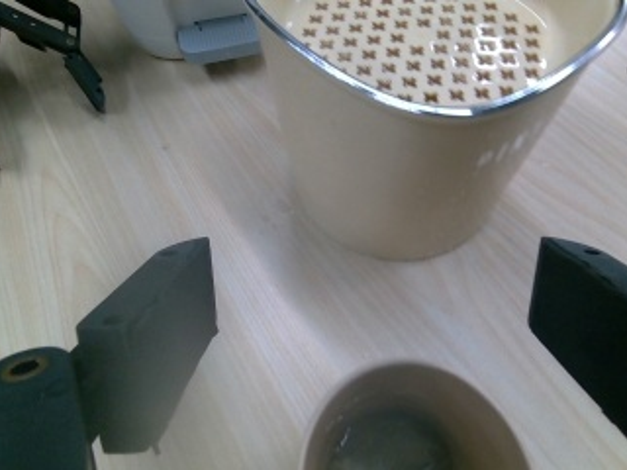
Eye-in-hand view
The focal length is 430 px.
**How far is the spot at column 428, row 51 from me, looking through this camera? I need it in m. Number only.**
0.194

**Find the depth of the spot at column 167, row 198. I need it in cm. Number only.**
28.7

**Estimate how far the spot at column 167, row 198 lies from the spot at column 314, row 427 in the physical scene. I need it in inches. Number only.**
7.9

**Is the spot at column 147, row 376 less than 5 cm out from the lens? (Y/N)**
N

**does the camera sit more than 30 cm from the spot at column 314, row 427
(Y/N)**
N

